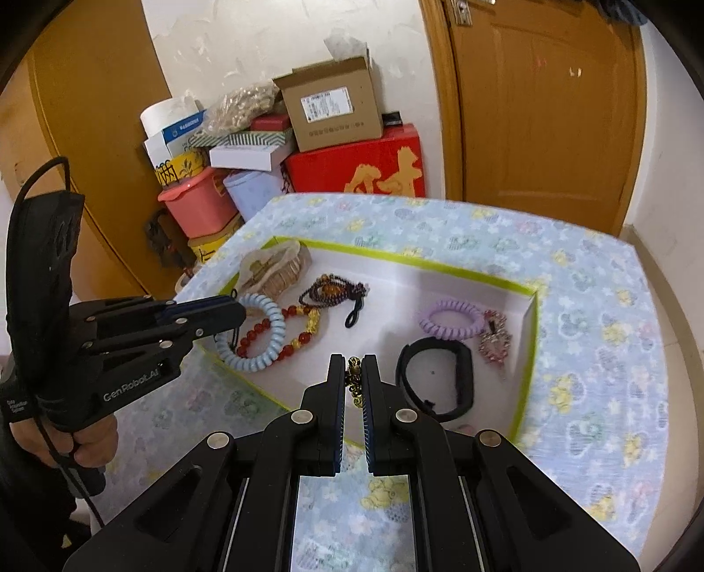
Q: Along the viewing direction, how far away is the dark bead pendant at pixel (330, 290) in cm? Tell me briefly.
A: Looks like 25.6 cm.
Q: Find the depth of the point at (313, 115). I need it in cm. Tell me briefly.
A: Roughly 61.6 cm from the viewpoint.
Q: How far away does the point at (406, 188) sit from the point where this was shot in cm? Tell me briefly.
A: Maybe 75.7 cm.
Q: For this image, determine the depth of the point at (299, 87). I need it in cm. Tell me briefly.
A: Its depth is about 55.2 cm.
